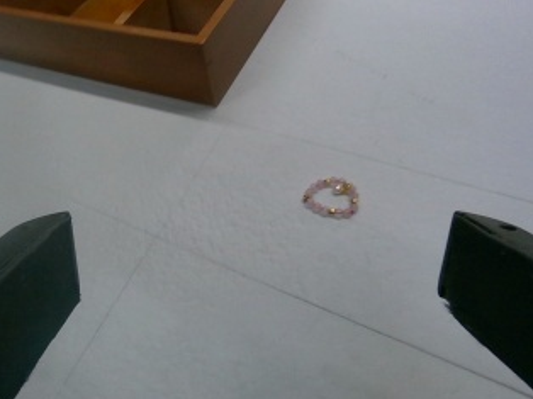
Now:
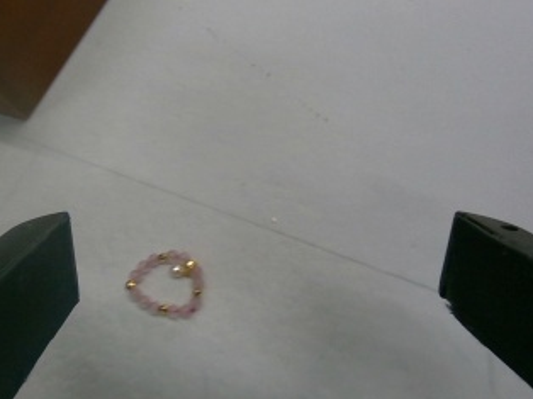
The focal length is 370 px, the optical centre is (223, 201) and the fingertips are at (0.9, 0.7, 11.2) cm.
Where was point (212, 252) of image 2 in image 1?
[359, 180]
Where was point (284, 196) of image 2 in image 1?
[407, 146]
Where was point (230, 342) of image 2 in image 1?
[381, 232]
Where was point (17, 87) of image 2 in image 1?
[219, 82]
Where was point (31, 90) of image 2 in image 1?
[223, 86]
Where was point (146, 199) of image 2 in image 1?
[309, 149]
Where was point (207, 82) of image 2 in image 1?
[341, 82]
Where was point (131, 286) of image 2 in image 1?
[306, 198]
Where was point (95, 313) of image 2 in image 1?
[282, 216]
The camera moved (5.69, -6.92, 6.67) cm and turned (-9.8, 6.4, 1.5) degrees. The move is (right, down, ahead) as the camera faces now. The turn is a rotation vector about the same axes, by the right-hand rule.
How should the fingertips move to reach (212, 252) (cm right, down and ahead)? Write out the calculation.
Same point in image 1: (359, 180)
Lens distortion: small
Without the rotation = (359, 180) rotated by (9.8, -6.4, -1.5) degrees = (315, 114)
Disparity in y = 114 - 252 = -138 px
Pixels from centre = 114 - 201 = -87 px
Depth = (focal length * move down - pixels from centre * move ahead) / disparity = (370 * (-6.92) - (-87) * 6.67) / (-138) = (-2560.4 - (-580.29)) / (-138) = -1980.11 / (-138) = 14.3 cm
Right of the camera = (x - centre x) * depth / focal length = (212 - 223) * 14.3 / 370 = -0.4 cm
Down from the camera = (y - centre y) * depth / focal length = (252 - 201) * 14.3 / 370 = 2.0 cm
Offset = (right, down, depth) - fingertips = (-0.4, 2.0, 14.3) - (0.9, 0.7, 11.2) = (-1.3, 1.3, 3.1) cm
Would the fingertips close on that exact spot? no
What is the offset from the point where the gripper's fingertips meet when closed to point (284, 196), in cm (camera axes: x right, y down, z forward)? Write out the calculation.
Same point in image 1: (407, 146)
Lens distortion: small
Without the rotation = (407, 146) rotated by (9.8, -6.4, -1.5) degrees = (362, 79)
Disparity in y = 79 - 196 = -117 px
Pixels from centre = 79 - 201 = -122 px
Depth = (focal length * move down - pixels from centre * move ahead) / disparity = (370 * (-6.92) - (-122) * 6.67) / (-117) = (-2560.4 - (-813.74)) / (-117) = -1746.66 / (-117) = 14.9 cm
Right of the camera = (x - centre x) * depth / focal length = (284 - 223) * 14.9 / 370 = 2.5 cm
Down from the camera = (y - centre y) * depth / focal length = (196 - 201) * 14.9 / 370 = -0.2 cm
Offset = (right, down, depth) - fingertips = (2.5, -0.2, 14.9) - (0.9, 0.7, 11.2) = (1.6, -0.9, 3.7) cm
Would the fingertips close on that exact spot? no
